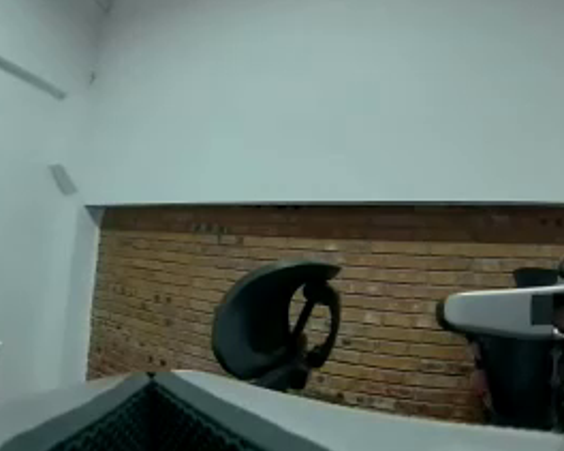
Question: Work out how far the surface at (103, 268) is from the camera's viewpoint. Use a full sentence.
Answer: Along the camera's viewing axis, the surface at (103, 268) is 181.3 cm out.

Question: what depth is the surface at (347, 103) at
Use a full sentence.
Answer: Measured from the camera, the surface at (347, 103) is 148.6 cm away.

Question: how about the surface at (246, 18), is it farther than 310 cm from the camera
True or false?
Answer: False.

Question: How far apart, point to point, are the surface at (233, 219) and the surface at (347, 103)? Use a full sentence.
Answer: The distance of the surface at (233, 219) from the surface at (347, 103) is about 76.9 cm.

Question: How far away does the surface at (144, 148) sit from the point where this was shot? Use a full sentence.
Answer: The range from the camera to the surface at (144, 148) is 169.7 cm.

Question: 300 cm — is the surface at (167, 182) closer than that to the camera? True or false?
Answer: True.

